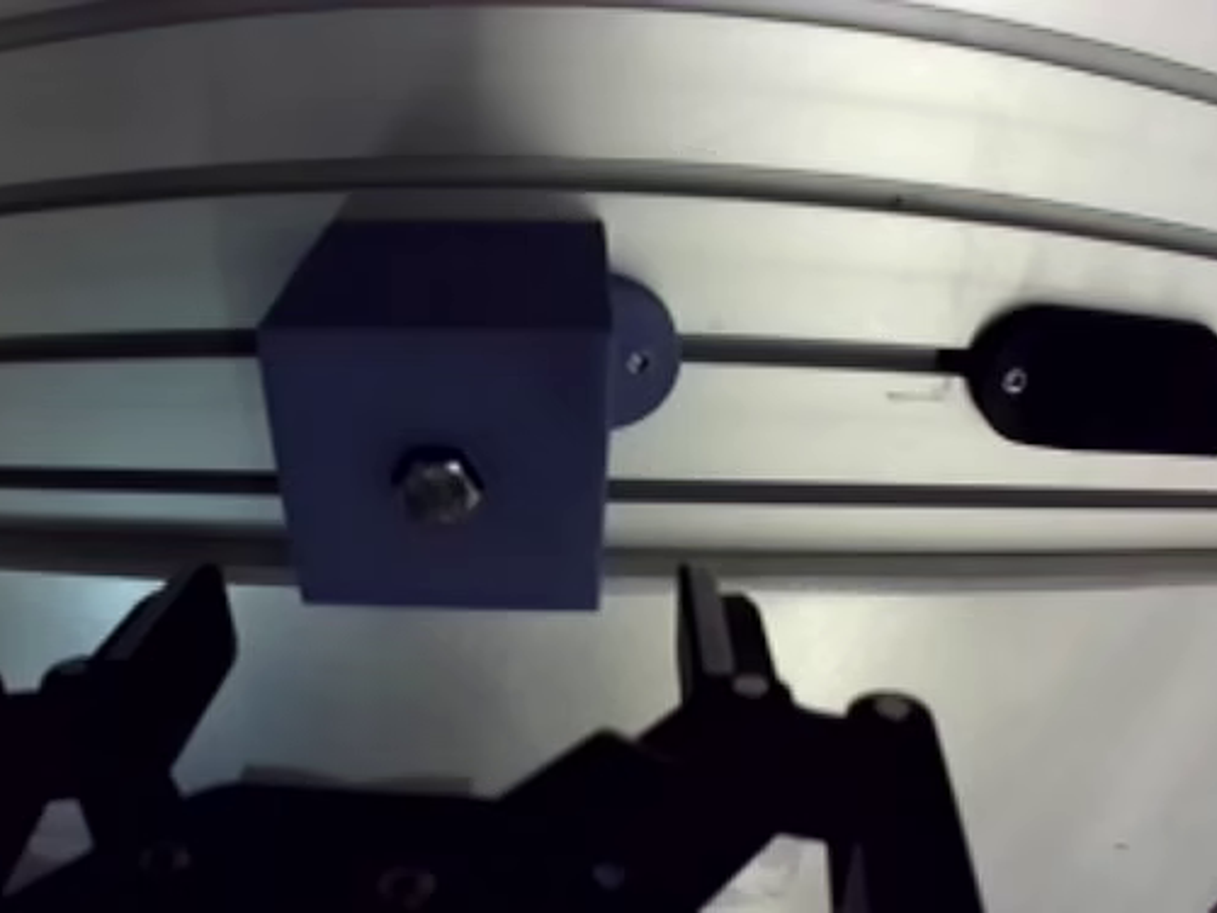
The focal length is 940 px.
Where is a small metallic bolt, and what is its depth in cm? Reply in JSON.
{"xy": [440, 486], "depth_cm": 20.0}
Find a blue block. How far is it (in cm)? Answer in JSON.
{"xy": [433, 329], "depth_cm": 18.3}
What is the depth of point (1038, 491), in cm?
30.1
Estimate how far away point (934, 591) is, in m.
0.309
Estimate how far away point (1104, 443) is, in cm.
26.4
